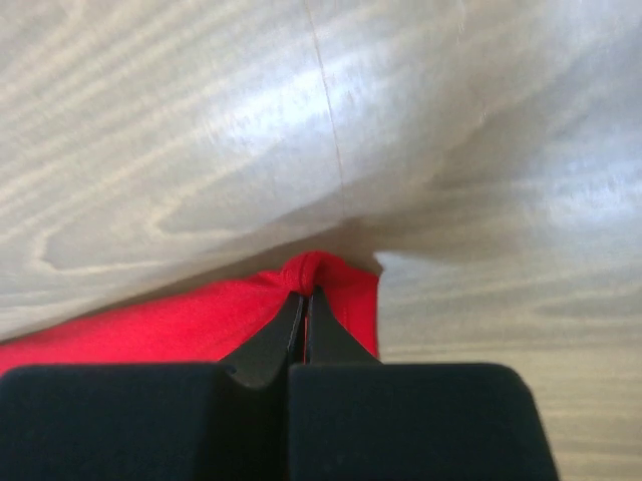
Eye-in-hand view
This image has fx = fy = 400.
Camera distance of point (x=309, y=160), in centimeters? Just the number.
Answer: 15
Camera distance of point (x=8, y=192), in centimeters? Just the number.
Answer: 23
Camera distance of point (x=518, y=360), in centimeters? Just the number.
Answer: 16
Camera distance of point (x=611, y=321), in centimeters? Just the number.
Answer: 14
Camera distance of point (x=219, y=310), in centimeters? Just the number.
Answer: 20
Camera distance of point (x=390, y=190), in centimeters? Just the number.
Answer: 14
